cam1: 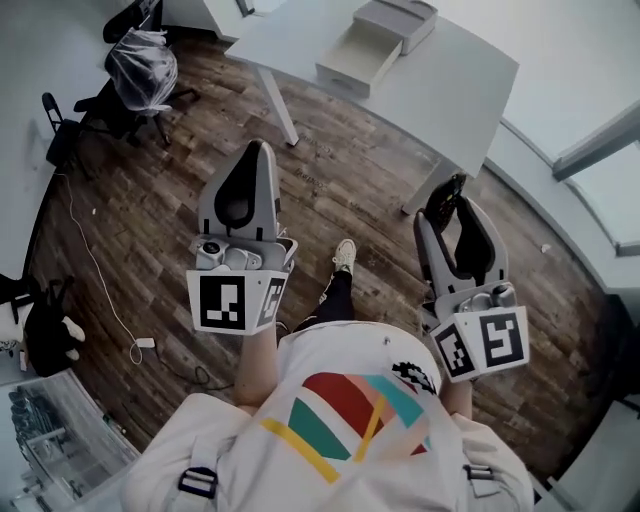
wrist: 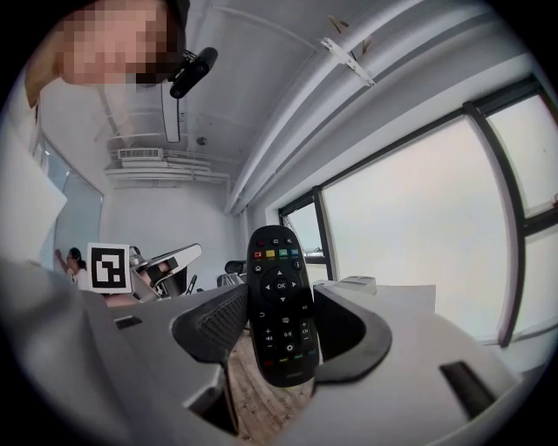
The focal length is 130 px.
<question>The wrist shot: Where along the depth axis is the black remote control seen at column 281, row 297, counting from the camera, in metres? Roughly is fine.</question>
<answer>0.1 metres.</answer>
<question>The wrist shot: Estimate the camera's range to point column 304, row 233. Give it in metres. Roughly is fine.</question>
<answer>2.1 metres.</answer>
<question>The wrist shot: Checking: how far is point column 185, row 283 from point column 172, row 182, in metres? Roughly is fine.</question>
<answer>3.3 metres.</answer>
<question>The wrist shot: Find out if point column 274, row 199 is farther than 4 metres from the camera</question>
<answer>Nope.</answer>
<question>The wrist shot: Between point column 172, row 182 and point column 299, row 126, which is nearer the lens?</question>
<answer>Point column 299, row 126.</answer>
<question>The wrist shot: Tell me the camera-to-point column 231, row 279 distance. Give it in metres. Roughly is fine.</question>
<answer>1.3 metres.</answer>
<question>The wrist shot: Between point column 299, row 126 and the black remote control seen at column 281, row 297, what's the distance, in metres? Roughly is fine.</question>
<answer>1.1 metres.</answer>
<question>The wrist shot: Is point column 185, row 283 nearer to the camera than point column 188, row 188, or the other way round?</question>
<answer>Point column 185, row 283.</answer>
